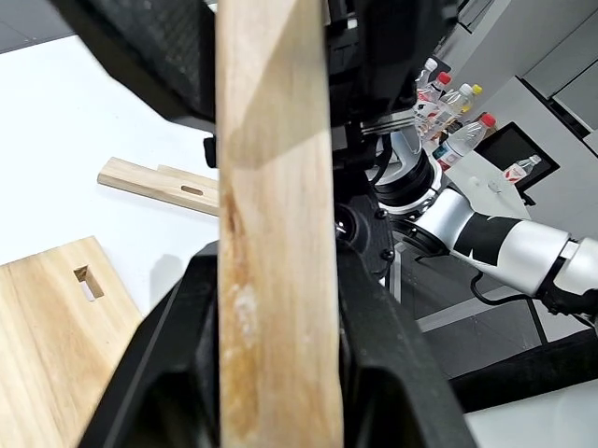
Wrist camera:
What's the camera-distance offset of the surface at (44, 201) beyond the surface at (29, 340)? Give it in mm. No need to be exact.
about 104 millimeters

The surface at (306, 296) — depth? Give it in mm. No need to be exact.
about 56 millimeters

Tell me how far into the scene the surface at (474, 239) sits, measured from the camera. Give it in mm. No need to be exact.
about 299 millimeters

